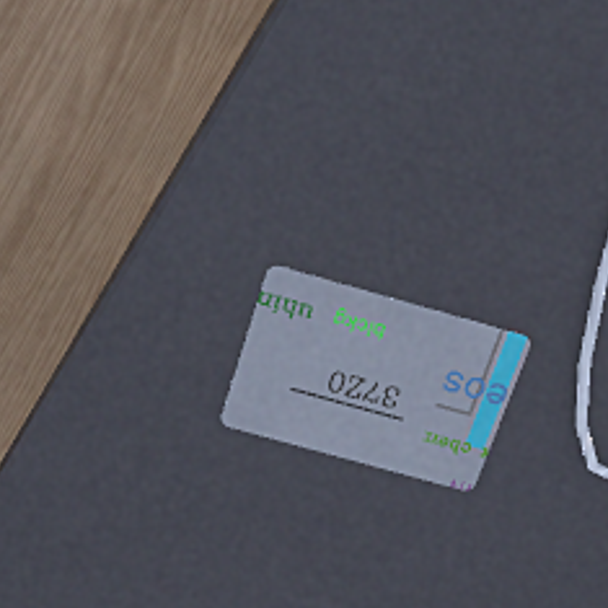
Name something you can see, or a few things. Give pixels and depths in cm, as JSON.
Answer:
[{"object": "card", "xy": [373, 379], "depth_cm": 38.1}]

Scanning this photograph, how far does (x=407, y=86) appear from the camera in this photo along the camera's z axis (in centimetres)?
36.2

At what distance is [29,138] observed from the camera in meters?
0.98

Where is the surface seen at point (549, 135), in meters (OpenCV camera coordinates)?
(0.071, -0.049, 0.370)

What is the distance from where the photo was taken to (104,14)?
3.177 ft

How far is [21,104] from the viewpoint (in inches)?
38.44

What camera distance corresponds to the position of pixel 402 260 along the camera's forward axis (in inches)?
14.72

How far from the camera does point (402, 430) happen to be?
386 mm

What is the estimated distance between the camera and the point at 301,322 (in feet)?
1.23

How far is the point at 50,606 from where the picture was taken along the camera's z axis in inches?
15.28
